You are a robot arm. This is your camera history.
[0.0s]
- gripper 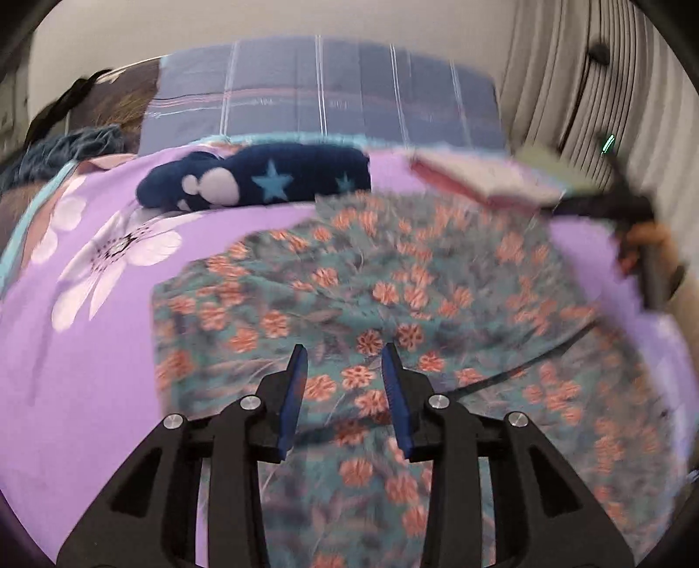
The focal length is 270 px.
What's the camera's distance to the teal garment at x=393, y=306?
about 19.5 cm

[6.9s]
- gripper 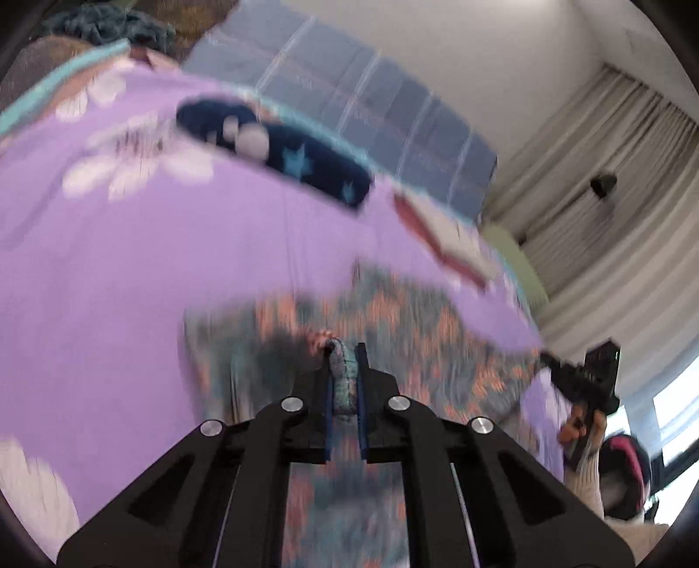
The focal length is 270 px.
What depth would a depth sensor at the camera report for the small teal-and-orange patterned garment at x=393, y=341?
about 26.5 cm

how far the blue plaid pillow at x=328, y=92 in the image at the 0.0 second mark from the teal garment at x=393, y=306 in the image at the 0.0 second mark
about 86.2 cm

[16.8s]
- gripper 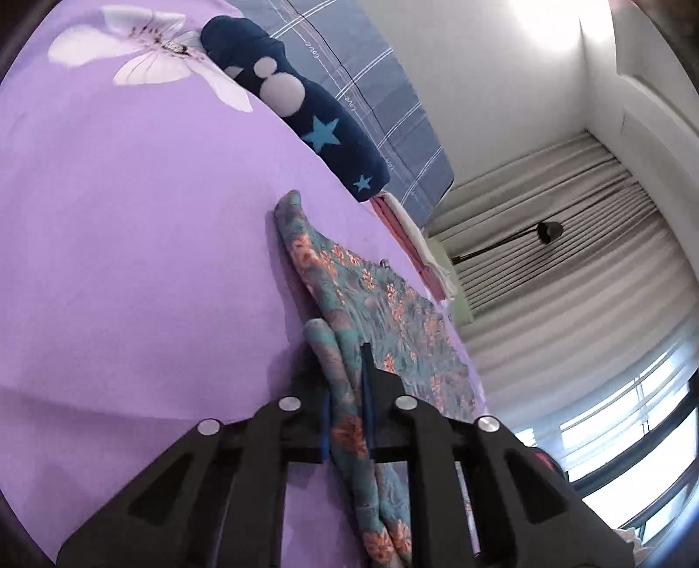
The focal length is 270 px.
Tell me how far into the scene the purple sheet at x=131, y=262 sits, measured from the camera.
about 6.8 cm

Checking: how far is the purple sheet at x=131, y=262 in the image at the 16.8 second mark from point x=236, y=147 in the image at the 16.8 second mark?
about 11.5 cm

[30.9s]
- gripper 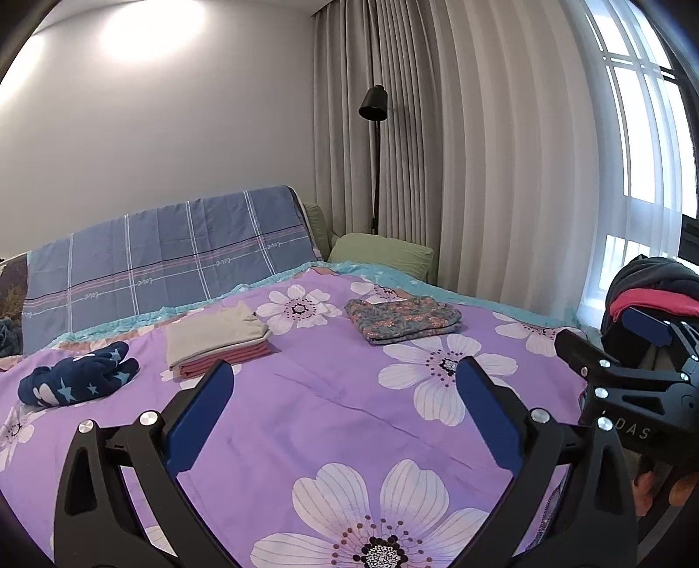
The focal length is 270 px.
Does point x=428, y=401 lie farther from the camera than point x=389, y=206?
no

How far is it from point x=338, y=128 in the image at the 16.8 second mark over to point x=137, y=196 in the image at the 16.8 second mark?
about 30.5 cm

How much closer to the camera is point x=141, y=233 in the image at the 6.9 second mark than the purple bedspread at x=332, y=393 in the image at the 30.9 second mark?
19.6 cm

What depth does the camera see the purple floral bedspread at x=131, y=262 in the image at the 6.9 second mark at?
about 15.9 cm

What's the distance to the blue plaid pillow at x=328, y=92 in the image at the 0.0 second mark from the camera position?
about 73.7 cm

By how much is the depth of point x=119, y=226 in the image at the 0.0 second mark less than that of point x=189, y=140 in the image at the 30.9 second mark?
76.3 cm

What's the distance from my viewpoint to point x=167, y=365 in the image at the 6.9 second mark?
about 13.8 cm

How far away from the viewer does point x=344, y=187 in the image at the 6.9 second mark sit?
about 39.5 cm

